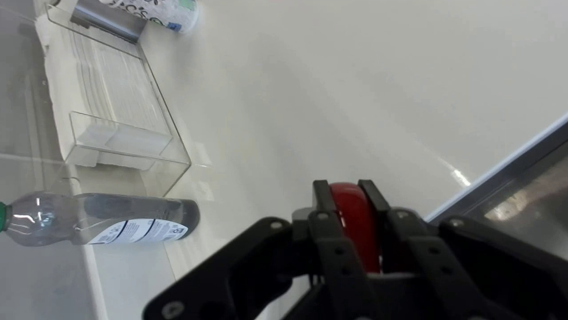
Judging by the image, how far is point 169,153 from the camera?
0.538 m

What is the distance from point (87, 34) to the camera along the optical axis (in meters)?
0.588

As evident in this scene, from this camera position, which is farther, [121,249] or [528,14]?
[121,249]

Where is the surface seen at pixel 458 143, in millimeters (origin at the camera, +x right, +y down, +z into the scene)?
(147, -14, 275)

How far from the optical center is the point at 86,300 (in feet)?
1.319

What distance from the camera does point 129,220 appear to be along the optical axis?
1.262 feet

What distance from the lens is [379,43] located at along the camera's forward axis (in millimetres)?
332

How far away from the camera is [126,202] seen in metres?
0.394

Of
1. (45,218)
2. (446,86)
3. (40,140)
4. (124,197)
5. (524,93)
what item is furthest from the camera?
(40,140)

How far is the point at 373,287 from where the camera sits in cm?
9.0

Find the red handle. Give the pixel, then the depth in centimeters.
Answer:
[356,218], 14.2 centimeters

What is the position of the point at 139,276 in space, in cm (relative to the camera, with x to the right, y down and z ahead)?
(-20.3, 16.4, 46.2)

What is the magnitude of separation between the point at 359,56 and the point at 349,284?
30.3 cm

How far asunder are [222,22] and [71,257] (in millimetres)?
388

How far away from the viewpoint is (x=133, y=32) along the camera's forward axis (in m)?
0.665

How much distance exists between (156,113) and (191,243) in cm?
22.9

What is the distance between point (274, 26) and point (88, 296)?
41.3 centimetres

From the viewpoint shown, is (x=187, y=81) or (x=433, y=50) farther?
(x=187, y=81)
